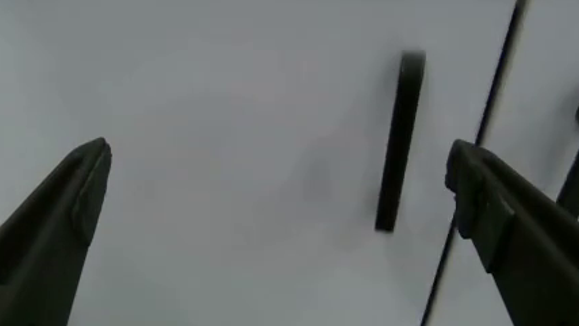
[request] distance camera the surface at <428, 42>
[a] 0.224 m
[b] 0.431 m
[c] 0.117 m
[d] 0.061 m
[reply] [a]
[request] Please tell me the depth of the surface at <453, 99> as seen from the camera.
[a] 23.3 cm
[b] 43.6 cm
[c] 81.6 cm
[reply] [a]
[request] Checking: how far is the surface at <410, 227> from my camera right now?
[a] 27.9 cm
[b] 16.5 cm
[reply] [a]
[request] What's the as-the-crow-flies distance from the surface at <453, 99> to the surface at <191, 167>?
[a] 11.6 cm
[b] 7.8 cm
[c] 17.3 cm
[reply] [c]
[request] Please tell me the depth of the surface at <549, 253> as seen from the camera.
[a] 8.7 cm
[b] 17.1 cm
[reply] [a]
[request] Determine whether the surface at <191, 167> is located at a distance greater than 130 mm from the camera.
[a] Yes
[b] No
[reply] [a]
